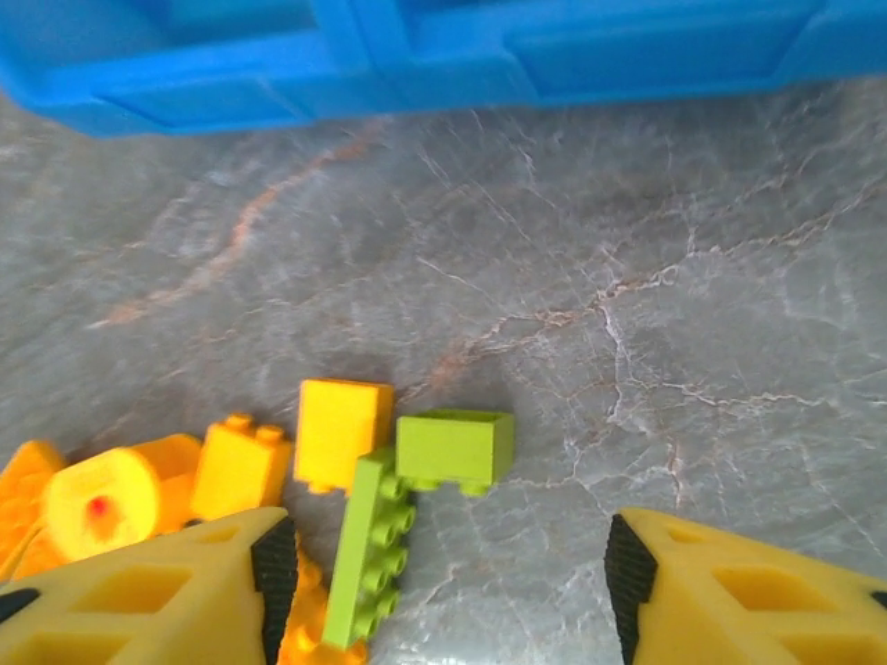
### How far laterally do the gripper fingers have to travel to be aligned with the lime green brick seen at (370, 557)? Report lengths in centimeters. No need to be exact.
3 cm left

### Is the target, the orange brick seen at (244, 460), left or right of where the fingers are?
left

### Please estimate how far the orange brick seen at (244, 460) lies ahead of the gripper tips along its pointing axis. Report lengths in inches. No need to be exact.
around 4 in

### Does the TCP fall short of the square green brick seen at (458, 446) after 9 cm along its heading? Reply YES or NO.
NO

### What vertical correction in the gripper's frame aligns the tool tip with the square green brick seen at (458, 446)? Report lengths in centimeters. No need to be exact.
3 cm down

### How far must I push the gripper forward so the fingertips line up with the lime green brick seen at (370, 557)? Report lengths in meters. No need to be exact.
around 0.06 m

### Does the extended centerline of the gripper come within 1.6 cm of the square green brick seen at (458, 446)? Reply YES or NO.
NO

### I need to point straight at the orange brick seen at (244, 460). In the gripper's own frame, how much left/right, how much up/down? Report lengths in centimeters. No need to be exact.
8 cm left / 7 cm down

